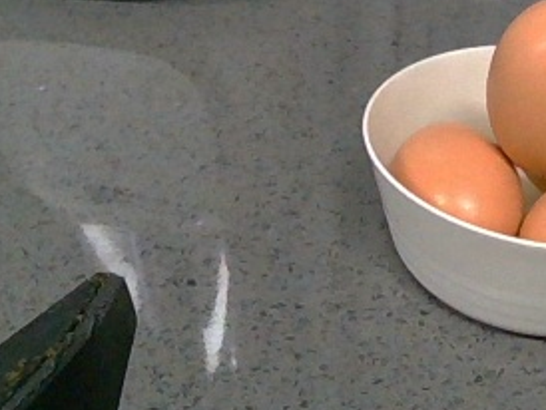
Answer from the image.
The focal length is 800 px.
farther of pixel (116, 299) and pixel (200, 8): pixel (200, 8)
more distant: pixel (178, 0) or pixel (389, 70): pixel (178, 0)
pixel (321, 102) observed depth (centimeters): 36
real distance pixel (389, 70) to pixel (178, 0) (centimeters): 15
